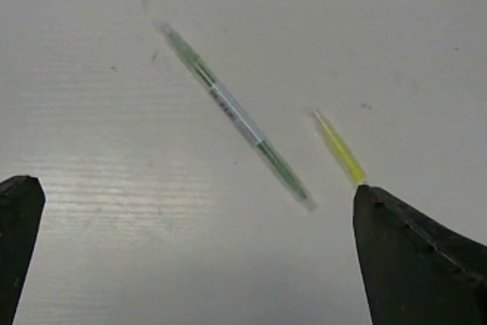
how much further does the gripper need to advance to be level with the green pen near (x=219, y=90)
Report lengths in mm. Tell me briefly.

About 174 mm along the axis.

